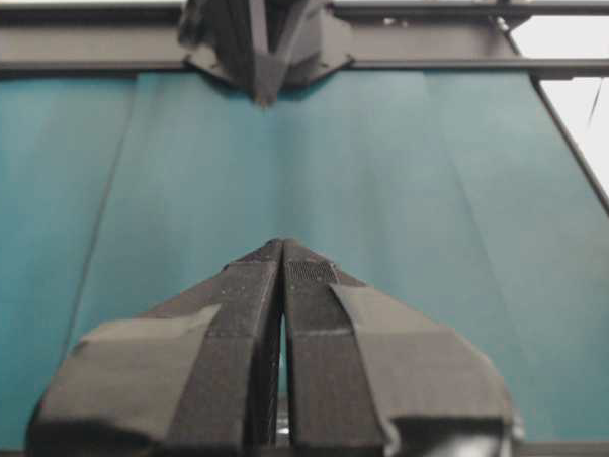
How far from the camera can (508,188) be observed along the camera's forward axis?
1.590 feet

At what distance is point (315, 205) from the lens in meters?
0.455

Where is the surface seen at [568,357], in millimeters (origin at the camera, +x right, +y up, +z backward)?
(152, -74, -371)

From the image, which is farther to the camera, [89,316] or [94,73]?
[94,73]

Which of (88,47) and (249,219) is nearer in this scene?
(249,219)

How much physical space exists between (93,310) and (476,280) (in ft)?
0.772

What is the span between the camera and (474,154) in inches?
20.25

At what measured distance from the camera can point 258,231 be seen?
43.3cm

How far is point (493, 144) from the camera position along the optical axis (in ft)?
1.725

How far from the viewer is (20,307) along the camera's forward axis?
38.7cm

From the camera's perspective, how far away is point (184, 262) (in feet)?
1.338

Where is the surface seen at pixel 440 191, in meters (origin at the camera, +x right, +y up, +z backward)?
(0.099, 0.027, -0.471)

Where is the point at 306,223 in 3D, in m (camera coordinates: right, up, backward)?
(0.001, 0.003, -0.441)

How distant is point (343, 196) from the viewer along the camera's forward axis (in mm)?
464

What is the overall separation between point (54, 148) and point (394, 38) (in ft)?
1.117

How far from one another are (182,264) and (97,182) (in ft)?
0.382

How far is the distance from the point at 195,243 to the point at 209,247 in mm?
10

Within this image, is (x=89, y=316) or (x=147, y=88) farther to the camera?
(x=147, y=88)

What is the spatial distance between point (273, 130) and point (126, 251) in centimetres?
16.7

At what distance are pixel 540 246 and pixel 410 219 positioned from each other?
0.090 m

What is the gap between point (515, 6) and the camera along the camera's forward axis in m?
0.662
